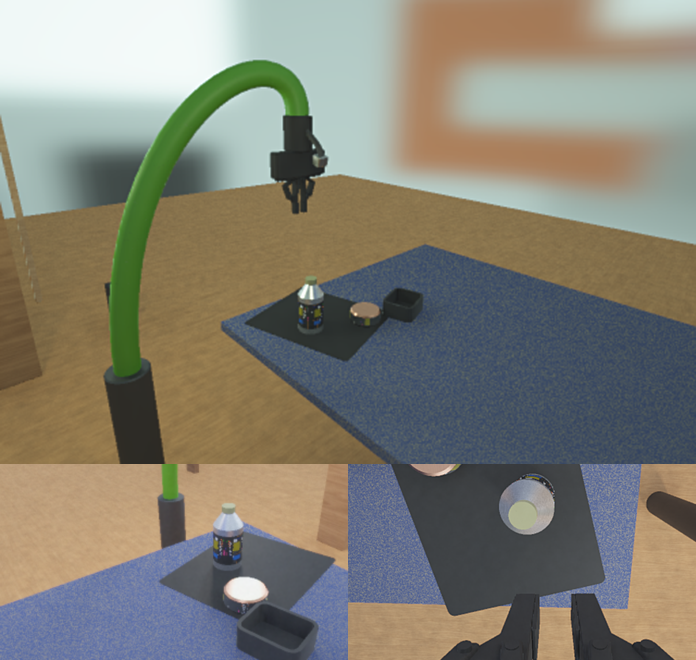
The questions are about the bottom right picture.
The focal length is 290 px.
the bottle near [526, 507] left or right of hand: left
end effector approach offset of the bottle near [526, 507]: 18 cm
